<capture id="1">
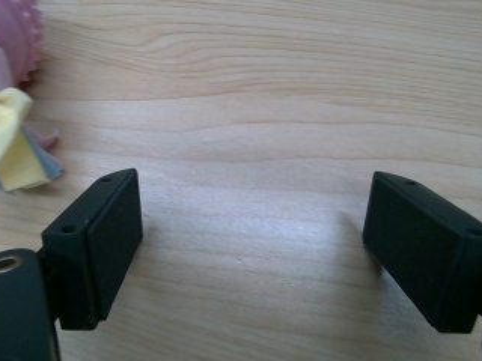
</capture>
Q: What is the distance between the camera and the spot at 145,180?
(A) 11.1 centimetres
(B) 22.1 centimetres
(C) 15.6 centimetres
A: A
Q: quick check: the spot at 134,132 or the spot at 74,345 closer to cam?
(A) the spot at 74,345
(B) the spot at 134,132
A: A
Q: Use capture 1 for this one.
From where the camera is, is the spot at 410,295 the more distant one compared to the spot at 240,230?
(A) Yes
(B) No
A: B
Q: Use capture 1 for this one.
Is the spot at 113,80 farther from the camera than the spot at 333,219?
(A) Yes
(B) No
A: A
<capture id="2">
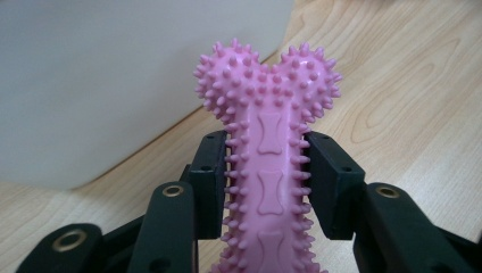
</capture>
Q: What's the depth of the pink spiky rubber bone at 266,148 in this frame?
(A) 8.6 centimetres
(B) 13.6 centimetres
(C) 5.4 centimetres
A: A
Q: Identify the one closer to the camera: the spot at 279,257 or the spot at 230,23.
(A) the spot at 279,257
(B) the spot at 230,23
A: A
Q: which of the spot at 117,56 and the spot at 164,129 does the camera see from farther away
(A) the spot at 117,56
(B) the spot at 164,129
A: B
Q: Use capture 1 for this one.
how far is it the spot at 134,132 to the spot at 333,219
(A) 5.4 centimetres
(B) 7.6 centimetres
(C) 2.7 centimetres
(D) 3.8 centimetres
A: B
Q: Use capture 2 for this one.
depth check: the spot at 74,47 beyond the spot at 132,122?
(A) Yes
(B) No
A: B
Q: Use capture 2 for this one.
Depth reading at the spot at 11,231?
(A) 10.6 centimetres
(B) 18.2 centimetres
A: B
